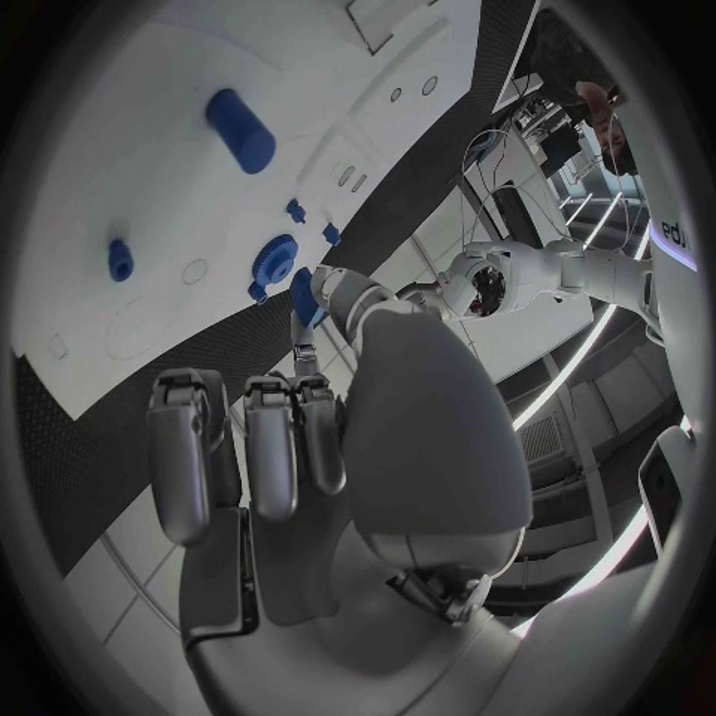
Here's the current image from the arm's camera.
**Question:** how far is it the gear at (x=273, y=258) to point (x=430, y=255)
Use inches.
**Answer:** About 55.6 inches

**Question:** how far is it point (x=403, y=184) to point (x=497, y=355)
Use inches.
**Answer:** About 55.9 inches

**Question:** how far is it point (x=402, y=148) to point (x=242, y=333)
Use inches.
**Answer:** About 14.1 inches

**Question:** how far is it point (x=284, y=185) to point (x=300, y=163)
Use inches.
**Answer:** About 0.9 inches

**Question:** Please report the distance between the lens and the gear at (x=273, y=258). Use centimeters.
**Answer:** About 20.9 centimeters

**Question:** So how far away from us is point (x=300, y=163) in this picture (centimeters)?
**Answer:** About 14.0 centimeters

